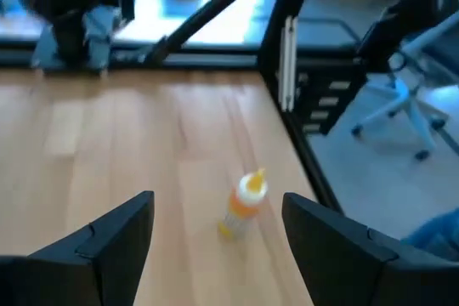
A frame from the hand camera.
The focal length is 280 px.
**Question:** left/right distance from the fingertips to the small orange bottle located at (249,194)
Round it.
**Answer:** Close to 4 cm to the right.

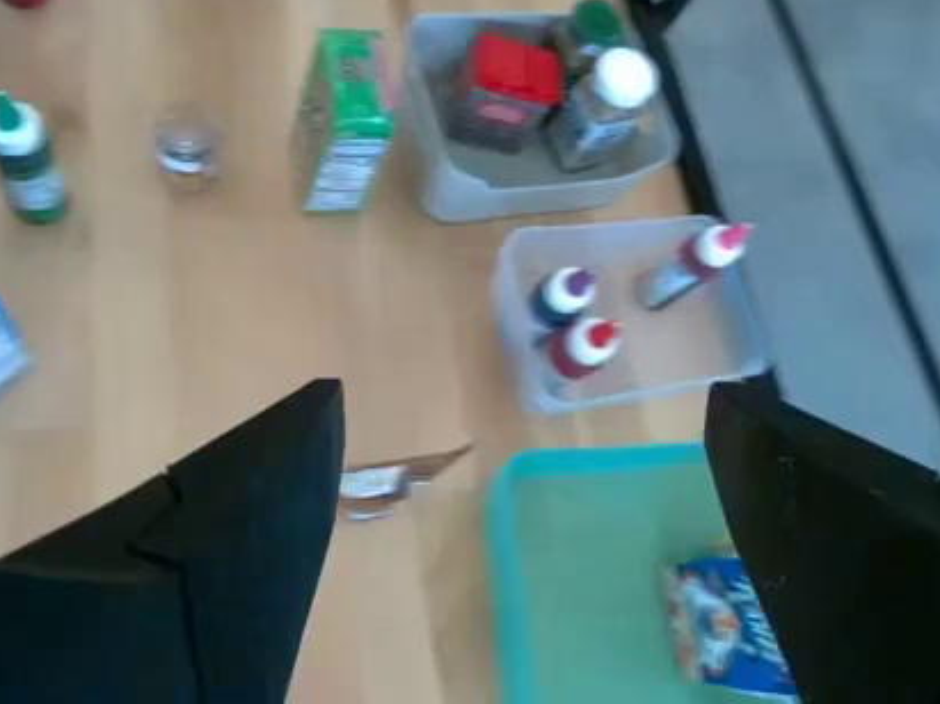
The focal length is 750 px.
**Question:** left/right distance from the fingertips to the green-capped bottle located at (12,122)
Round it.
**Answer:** Close to 26 cm to the left.

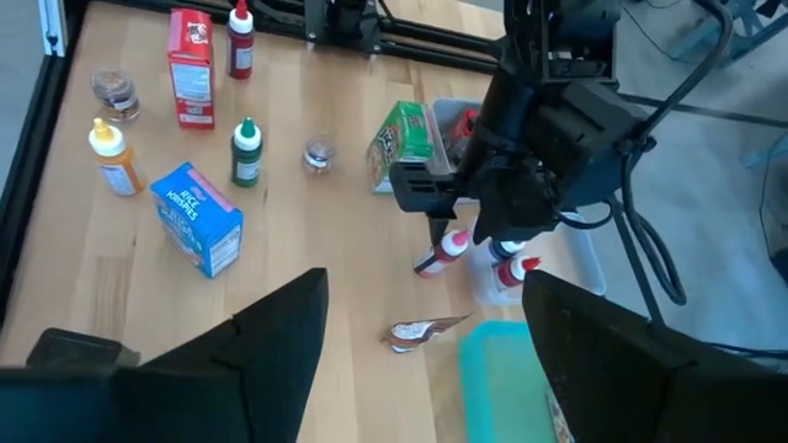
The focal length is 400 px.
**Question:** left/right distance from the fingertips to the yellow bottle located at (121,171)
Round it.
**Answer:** Close to 29 cm to the left.

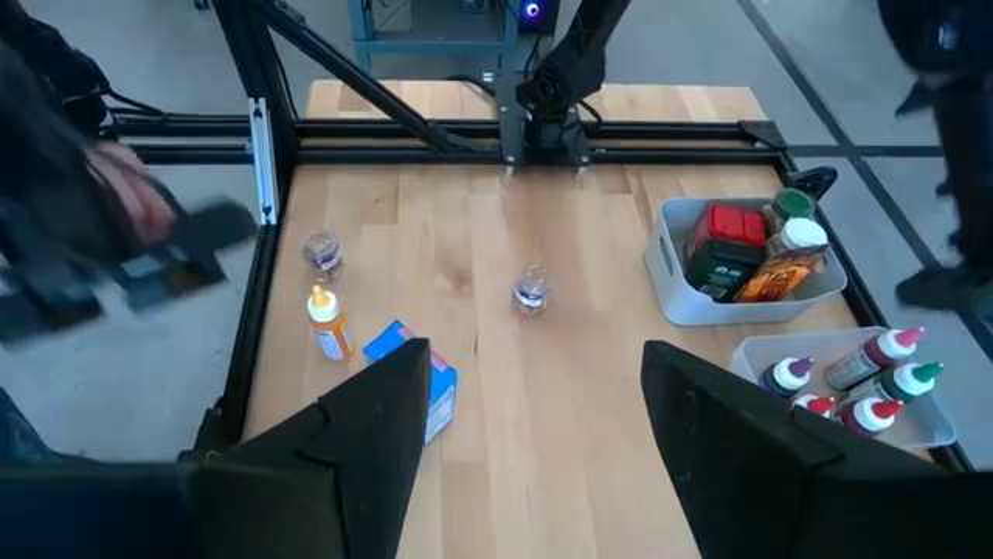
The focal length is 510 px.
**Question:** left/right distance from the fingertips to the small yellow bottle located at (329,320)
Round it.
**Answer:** Close to 17 cm to the left.

